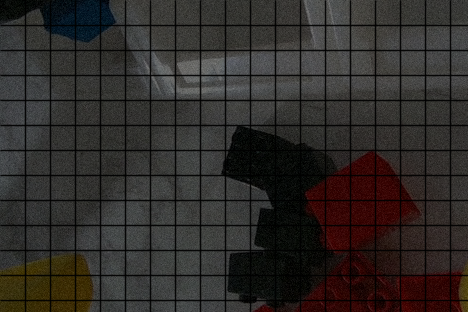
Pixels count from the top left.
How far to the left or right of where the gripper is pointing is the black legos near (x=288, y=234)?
right: 0.006 m
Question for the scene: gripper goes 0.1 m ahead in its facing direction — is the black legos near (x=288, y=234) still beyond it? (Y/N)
N
